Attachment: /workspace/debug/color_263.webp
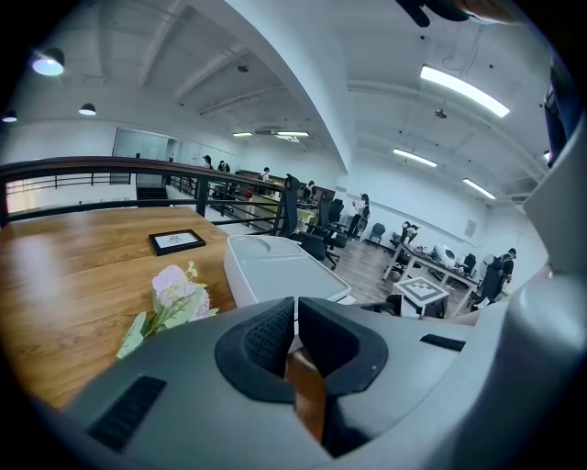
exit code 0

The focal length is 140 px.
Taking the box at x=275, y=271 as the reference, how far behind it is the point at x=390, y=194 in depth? approx. 3.81 metres
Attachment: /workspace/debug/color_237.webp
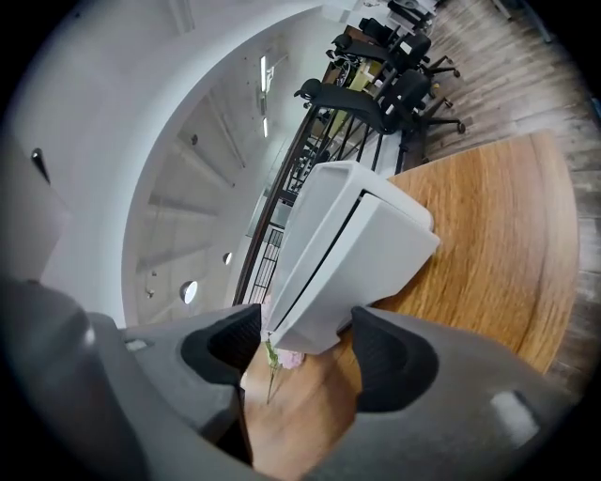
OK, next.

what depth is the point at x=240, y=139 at approx. 4.12 metres
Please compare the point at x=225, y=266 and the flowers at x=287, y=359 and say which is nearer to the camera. the flowers at x=287, y=359
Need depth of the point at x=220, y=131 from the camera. approx. 3.04 metres
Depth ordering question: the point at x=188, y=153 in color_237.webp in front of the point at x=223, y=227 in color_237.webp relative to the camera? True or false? true
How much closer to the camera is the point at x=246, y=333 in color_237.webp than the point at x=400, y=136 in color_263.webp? 2.66 metres
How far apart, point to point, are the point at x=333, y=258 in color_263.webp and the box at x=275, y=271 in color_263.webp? approx. 2.44 metres
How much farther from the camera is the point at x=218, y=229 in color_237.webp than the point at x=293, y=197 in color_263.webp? 3.57 metres
